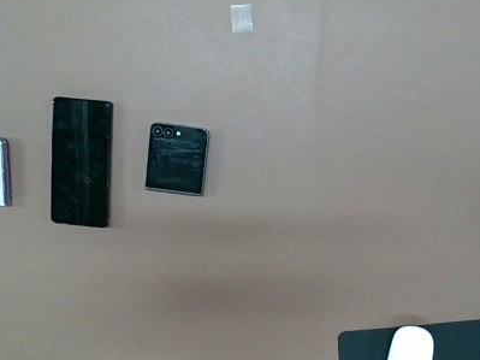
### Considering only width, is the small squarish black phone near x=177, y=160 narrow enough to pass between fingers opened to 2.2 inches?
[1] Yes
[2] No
2

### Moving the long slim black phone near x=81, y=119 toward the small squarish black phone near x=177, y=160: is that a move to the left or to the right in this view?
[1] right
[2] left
1

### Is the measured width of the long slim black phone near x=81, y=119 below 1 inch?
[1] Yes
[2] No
2

